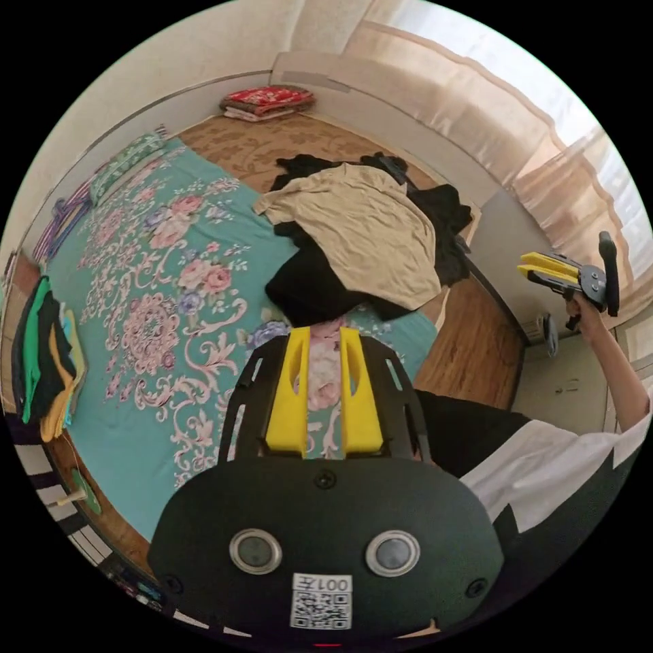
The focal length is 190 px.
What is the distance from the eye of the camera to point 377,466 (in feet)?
0.160

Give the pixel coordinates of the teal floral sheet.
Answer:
[171,286]

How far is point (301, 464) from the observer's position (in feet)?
0.164

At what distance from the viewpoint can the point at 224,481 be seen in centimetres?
4.3

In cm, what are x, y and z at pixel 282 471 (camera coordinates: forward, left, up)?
(4.7, 1.4, -4.1)

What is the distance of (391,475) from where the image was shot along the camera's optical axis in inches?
1.81

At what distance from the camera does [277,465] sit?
0.160 feet

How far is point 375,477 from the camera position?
0.151ft

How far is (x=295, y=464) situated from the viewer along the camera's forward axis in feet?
0.163

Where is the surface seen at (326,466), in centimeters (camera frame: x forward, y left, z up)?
(4.9, 0.1, -4.0)

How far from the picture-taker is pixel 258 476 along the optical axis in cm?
4.5

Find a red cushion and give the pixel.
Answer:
(265, 103)
